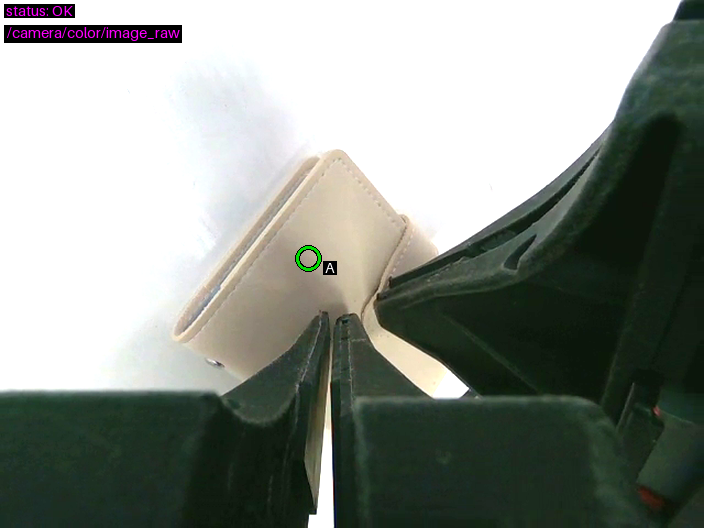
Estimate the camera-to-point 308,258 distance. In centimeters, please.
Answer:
Somewhere near 14.2 centimetres.
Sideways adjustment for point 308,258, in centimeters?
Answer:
0.9 centimetres left.
